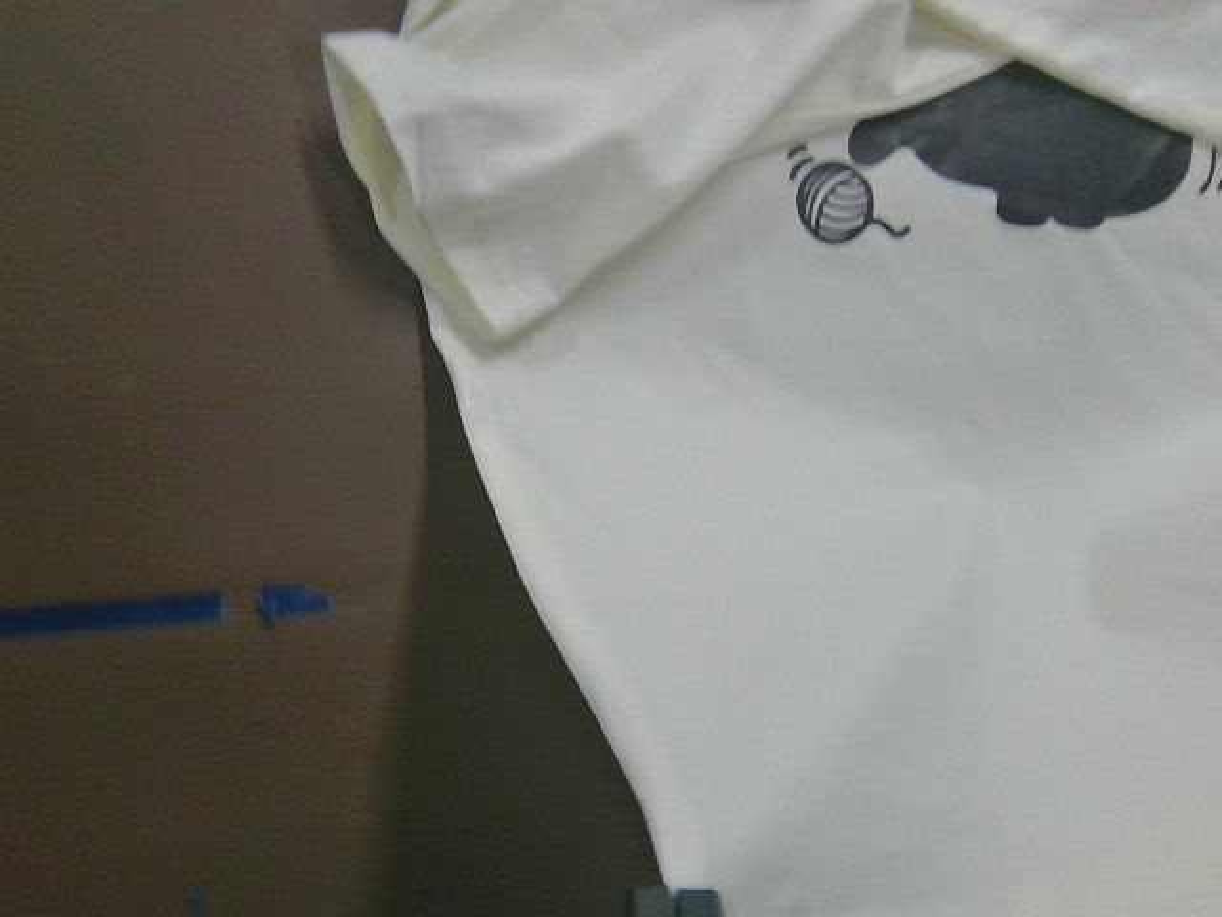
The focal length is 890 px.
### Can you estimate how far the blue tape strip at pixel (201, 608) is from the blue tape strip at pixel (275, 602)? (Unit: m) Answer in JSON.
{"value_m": 0.025}

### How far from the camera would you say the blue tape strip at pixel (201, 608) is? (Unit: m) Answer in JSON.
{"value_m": 0.307}

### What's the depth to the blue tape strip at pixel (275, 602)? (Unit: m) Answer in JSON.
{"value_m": 0.311}

